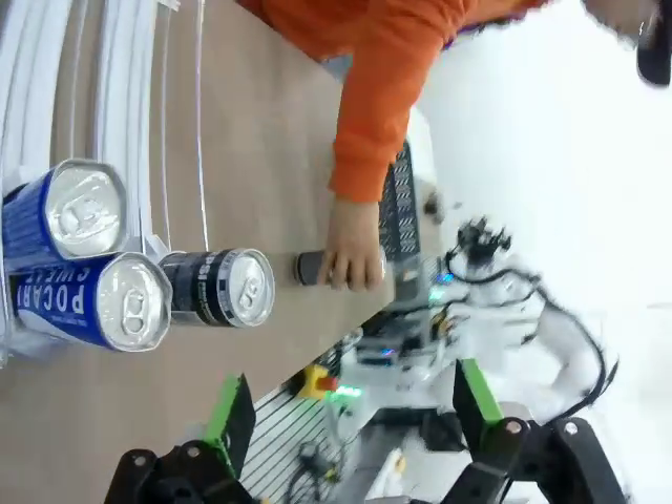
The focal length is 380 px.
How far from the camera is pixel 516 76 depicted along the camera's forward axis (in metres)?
3.271

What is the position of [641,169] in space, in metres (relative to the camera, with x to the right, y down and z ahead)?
(2.949, -1.014, 2.854)

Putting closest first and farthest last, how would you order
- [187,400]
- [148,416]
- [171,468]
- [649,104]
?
[171,468] → [148,416] → [187,400] → [649,104]

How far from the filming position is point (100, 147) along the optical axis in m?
0.282

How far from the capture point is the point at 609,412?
10.266 feet

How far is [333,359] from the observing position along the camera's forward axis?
103.0 centimetres

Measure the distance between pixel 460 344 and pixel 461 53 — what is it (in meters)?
2.997

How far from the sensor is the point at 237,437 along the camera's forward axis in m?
0.118

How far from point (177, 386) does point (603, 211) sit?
3.913 metres

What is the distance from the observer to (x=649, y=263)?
115.02 inches

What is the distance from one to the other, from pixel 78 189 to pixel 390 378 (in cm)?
94.0

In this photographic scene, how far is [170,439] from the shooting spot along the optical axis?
34.6cm

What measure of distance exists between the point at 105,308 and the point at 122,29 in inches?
12.53

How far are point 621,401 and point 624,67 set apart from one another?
138.57 inches

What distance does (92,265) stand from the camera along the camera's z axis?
16.3cm

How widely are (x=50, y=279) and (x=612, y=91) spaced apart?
171.58 inches

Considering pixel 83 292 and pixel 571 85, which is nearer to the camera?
pixel 83 292

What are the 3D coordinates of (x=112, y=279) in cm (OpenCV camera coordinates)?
(-11.3, 0.4, 16.3)

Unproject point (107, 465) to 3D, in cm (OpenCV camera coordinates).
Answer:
(-21.4, 17.6, 26.6)

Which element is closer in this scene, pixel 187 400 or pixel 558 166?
pixel 187 400

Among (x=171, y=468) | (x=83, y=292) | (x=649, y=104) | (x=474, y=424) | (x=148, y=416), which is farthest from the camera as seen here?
(x=649, y=104)

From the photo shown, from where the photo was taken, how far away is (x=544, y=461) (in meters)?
0.085
